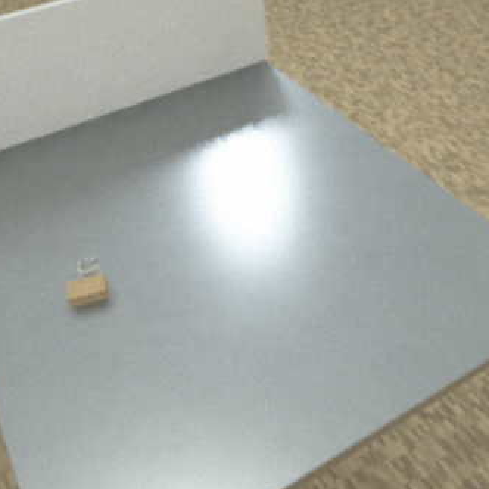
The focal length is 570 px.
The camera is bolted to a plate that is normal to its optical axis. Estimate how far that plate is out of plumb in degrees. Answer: Approximately 42 degrees.
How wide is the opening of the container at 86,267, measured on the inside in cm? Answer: Approximately 3.1 cm.
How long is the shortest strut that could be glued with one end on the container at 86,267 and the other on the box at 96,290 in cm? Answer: Approximately 1.1 cm.
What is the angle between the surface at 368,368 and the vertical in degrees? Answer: Approximately 90 degrees.
